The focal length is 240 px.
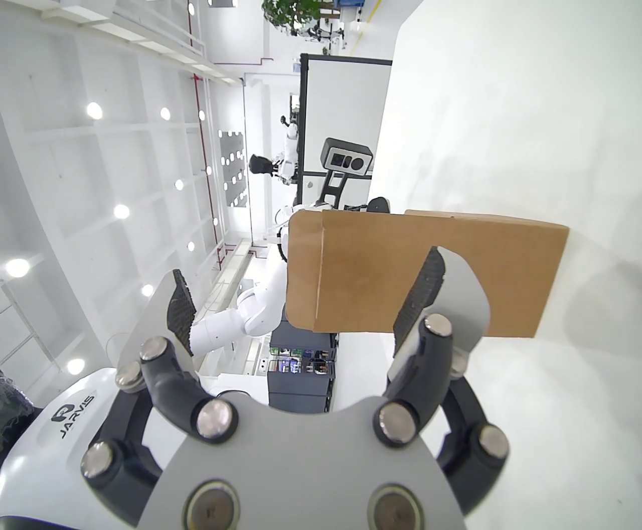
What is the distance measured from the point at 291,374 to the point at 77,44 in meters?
5.70

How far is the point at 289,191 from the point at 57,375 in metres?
5.24

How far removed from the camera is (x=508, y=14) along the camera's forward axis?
0.18m

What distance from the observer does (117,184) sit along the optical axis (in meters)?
3.52

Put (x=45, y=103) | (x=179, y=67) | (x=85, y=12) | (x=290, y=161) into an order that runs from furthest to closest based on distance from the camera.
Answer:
(x=179, y=67)
(x=45, y=103)
(x=85, y=12)
(x=290, y=161)

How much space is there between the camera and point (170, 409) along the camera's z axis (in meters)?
0.06

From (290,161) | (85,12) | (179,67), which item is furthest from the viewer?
(179,67)

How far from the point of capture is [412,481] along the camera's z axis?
0.05 metres

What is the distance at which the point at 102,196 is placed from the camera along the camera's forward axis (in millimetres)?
3361

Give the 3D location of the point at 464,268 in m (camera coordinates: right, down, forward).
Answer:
(0.057, 0.004, 0.085)

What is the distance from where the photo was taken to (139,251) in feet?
13.14

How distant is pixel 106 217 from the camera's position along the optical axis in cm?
339.3

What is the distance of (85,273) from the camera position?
3184mm

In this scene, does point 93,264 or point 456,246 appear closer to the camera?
point 456,246

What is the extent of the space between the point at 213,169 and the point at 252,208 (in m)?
1.26

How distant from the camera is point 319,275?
137 millimetres

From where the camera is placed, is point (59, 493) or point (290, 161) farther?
point (290, 161)

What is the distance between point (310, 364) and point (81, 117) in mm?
5179

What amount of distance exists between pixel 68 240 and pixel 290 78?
535.0 centimetres

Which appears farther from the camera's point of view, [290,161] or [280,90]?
[280,90]

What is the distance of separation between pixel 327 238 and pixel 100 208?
4355 mm

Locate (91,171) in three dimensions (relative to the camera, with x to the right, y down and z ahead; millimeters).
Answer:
(-2858, -1163, 3164)

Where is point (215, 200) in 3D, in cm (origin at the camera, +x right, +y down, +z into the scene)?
(-225.6, -144.7, 605.0)
